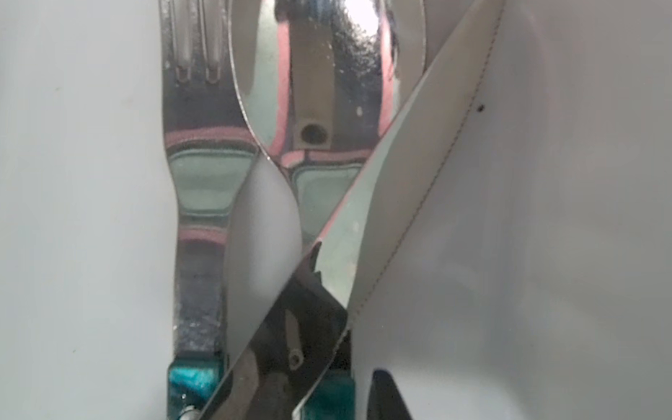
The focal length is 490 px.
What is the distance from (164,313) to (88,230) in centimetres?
2.6

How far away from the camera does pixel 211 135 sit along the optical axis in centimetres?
10.7

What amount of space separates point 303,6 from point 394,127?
29 mm

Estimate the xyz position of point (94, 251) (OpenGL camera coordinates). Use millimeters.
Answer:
(-57, -9, -117)

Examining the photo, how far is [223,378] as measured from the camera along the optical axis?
11.1 centimetres

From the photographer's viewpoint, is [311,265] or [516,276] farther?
[516,276]

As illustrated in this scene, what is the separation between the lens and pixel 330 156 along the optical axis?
9.8 cm

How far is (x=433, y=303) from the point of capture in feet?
0.392

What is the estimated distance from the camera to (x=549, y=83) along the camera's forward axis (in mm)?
107

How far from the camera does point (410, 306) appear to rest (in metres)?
0.120

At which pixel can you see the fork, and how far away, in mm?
(202, 94), 106 mm

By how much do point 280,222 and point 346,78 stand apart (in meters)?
0.037

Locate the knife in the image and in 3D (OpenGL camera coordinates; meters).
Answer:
(436, 109), at (0.021, 0.020, -0.099)

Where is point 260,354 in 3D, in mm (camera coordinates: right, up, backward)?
(-15, -26, -102)

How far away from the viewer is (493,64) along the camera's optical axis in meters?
0.107

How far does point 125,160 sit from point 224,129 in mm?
26

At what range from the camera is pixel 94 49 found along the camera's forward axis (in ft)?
0.351

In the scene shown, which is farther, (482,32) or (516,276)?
(516,276)
